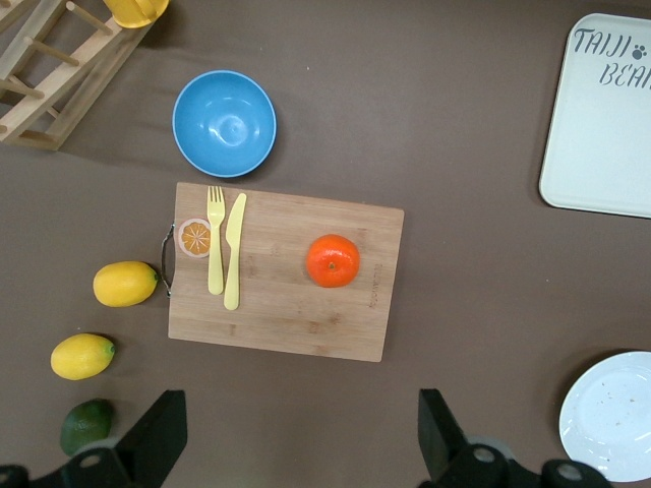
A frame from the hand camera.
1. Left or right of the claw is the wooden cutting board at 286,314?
The wooden cutting board at 286,314? left.
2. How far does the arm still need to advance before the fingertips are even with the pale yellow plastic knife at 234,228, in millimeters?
The pale yellow plastic knife at 234,228 is 414 millimeters ahead.
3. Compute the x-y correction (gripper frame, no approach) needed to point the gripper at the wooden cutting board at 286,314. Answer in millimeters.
In the gripper's own frame, pointing the fingers straight at the wooden cutting board at 286,314 calls for a shift of 55 millimeters to the left and 76 millimeters down.
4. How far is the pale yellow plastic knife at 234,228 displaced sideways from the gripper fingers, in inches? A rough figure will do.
5 inches to the left, approximately.
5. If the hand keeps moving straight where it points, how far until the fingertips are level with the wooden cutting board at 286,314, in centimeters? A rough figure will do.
Around 43 centimeters forward.
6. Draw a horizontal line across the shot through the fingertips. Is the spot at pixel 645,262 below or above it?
In the shot, the spot at pixel 645,262 is above the fingertips.
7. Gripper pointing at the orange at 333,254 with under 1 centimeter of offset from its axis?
nope
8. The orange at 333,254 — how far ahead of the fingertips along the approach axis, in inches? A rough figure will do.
About 14 inches, forward only.
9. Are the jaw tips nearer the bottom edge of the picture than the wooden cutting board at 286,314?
Yep.
